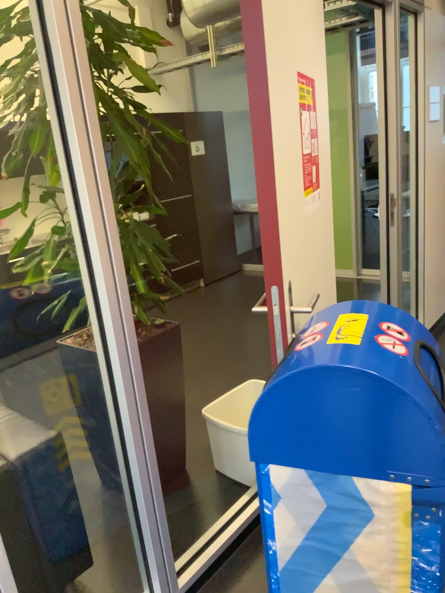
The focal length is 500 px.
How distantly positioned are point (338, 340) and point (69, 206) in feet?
2.92

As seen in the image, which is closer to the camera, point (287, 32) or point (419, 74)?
point (287, 32)

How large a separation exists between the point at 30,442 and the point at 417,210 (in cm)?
271

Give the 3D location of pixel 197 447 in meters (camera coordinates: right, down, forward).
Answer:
(-0.11, 0.68, 2.16)

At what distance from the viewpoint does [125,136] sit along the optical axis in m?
1.88

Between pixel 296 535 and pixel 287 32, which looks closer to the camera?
pixel 296 535

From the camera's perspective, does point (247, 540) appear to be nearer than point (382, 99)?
Yes

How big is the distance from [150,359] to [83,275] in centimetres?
92

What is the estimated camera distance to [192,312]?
204 cm

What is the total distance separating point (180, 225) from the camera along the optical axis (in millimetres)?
1946

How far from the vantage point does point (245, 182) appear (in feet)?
6.70

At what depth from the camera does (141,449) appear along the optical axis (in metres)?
1.45

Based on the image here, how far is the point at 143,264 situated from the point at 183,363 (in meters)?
0.46

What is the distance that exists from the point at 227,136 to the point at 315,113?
0.48 meters

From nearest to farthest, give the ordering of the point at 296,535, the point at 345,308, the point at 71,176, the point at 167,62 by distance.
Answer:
the point at 296,535, the point at 345,308, the point at 71,176, the point at 167,62

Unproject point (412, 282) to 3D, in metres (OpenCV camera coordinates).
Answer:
(1.30, -0.05, 3.36)

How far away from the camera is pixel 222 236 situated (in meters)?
2.04

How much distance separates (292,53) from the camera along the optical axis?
4.93 feet

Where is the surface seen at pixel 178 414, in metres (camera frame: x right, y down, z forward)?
(-0.19, 0.56, 2.22)

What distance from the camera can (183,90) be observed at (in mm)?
1873

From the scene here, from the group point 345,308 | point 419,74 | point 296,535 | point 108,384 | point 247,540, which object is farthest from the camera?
point 419,74

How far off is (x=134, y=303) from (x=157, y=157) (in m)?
0.60

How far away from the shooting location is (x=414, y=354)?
3.35 feet
